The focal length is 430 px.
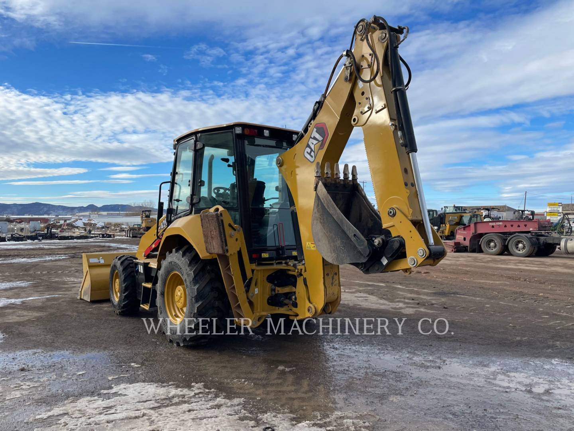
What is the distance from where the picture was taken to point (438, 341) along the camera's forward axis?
18.5 ft

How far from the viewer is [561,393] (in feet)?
12.8

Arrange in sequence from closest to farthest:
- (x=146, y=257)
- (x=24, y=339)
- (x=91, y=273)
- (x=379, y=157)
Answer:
(x=379, y=157) → (x=24, y=339) → (x=146, y=257) → (x=91, y=273)

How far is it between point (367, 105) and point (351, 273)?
367 inches

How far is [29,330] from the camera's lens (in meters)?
6.10

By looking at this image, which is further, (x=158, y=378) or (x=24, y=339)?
(x=24, y=339)

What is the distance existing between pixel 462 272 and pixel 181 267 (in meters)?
10.3

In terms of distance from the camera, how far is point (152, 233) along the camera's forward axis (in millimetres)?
6812

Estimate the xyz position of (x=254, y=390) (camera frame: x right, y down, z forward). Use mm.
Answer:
(-293, 1600, 3939)

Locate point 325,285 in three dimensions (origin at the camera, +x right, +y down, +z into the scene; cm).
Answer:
(40, 72, 444)

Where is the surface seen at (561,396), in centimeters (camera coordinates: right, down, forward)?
(243, 160, 381)

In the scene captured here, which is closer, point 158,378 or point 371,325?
point 158,378

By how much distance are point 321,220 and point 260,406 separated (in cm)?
175

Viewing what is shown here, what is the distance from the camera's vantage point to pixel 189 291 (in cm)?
484

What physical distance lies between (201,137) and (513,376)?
14.5 feet

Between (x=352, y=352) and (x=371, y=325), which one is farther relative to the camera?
(x=371, y=325)

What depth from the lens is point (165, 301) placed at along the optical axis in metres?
5.46

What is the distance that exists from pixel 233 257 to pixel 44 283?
830 centimetres

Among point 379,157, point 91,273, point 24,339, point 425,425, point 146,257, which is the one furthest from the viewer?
point 91,273

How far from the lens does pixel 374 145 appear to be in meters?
3.93

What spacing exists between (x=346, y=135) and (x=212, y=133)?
71.8 inches

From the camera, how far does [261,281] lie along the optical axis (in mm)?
4867

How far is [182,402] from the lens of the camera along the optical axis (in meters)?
3.66
